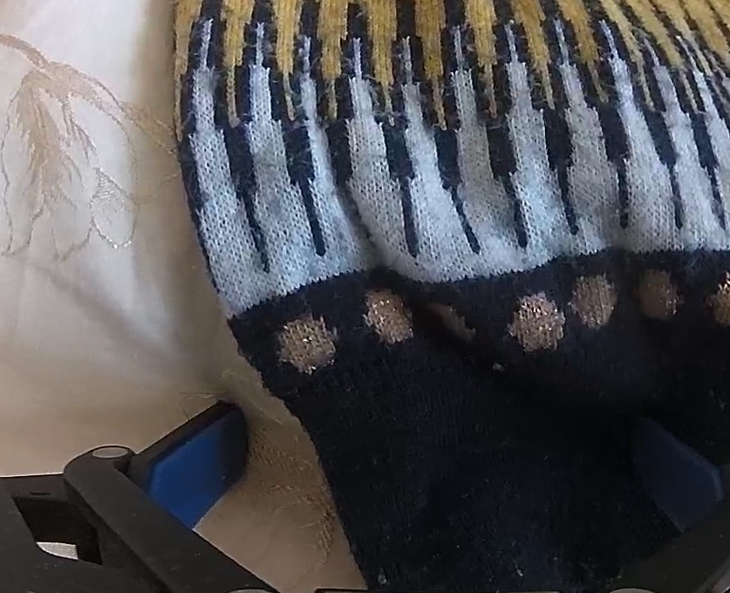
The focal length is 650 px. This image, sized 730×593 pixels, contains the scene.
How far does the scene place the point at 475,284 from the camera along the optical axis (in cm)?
11.7

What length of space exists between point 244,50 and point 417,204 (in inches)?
1.91

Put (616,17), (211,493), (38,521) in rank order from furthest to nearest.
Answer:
(616,17) → (211,493) → (38,521)

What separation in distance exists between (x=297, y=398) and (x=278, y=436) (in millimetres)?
12

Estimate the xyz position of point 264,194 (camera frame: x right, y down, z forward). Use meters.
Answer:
(-0.019, -0.018, 0.117)

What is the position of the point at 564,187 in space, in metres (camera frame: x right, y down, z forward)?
(0.039, -0.021, 0.122)

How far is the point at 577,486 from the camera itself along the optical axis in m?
0.122

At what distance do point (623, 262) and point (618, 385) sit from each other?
0.024 m

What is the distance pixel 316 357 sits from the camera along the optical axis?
117 millimetres

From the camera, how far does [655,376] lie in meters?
0.121

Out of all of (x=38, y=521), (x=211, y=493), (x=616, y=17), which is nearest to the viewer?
(x=38, y=521)

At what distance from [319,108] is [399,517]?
81 millimetres

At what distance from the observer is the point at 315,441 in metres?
0.119

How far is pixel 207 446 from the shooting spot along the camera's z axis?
0.369 feet

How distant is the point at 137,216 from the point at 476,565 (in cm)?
9.5

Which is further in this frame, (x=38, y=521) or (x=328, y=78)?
(x=328, y=78)

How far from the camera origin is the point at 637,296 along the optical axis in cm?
12.0

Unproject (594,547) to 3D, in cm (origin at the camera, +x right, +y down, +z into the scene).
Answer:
(4.6, 5.3, 12.2)

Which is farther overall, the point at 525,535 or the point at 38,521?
the point at 525,535

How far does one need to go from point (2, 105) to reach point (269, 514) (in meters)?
0.106

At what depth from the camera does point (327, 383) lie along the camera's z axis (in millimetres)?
118

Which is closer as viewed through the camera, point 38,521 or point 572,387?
point 38,521

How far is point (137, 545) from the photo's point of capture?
74mm
